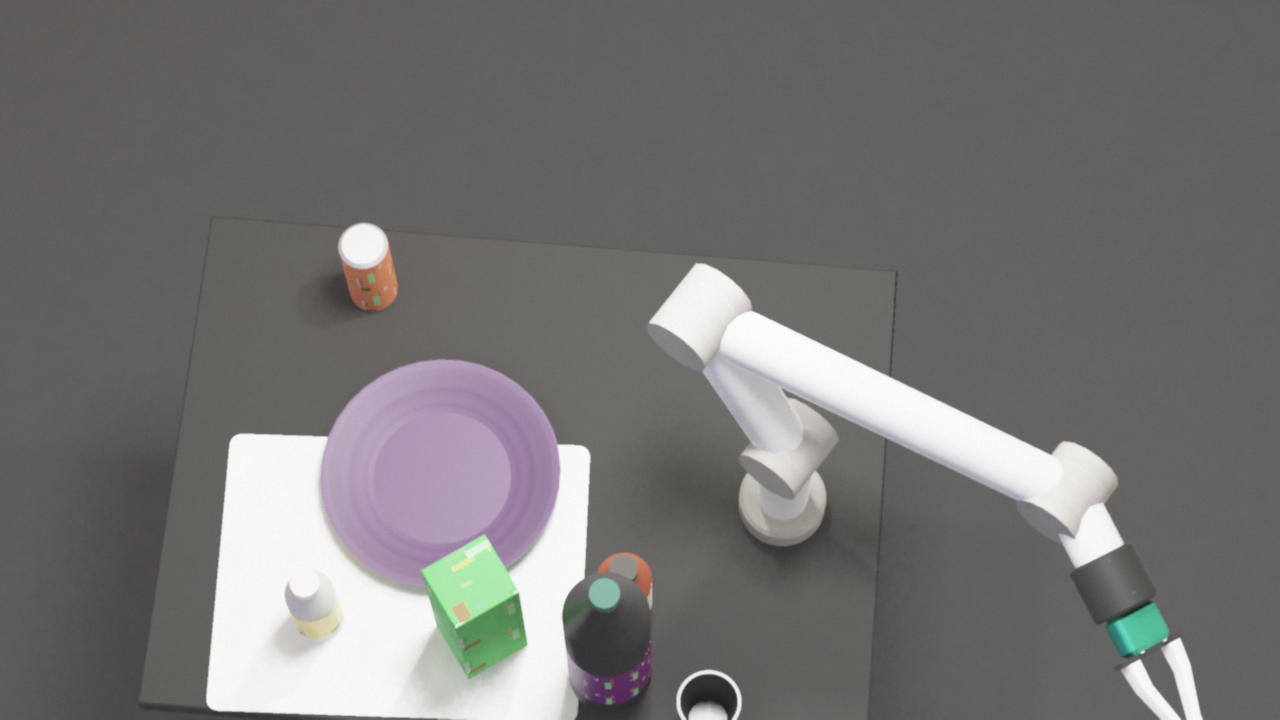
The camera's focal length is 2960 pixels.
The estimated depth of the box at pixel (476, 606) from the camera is two hundred ninety-six centimetres.
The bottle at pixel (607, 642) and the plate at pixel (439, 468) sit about forty-one centimetres from each other.
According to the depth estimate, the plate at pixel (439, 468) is three hundred twenty-two centimetres from the camera.
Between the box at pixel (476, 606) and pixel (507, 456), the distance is thirty-one centimetres.
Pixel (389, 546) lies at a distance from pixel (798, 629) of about forty-five centimetres.
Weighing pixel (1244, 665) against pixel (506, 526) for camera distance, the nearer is pixel (506, 526).
